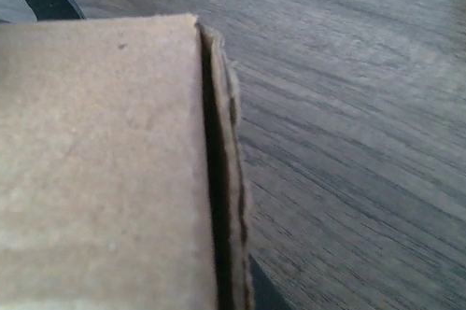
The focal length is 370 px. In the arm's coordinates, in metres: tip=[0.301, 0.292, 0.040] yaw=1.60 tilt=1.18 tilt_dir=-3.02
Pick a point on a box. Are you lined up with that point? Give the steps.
Box: at (75, 197)
Spot straight below the gripper: (200, 261)
Error right in the image ≈ -0.005 m
Error up in the image ≈ -0.013 m, ignoring height (the point only appears above the landing spot because of the viewpoint)
Image right, in the arm's axes = (cos(yaw), sin(yaw)) = (cos(1.60), sin(1.60)) = (-0.029, 1.000)
Image up, in the arm's axes = (-sin(yaw), cos(yaw)) = (-1.000, -0.029)
Move = error right * image right + error up * image up = -0.005 * (-0.029, 1.000) + (-0.013) * (-1.000, -0.029) = (0.013, -0.005) m
Goal = tip + move = (0.301, 0.292) + (0.013, -0.005) = (0.314, 0.287) m
Length of the move = sqrt(0.013^2 + (-0.005)^2) = 0.014 m
Lined up (within 0.02 m)? 0.014 < 0.02, so yes
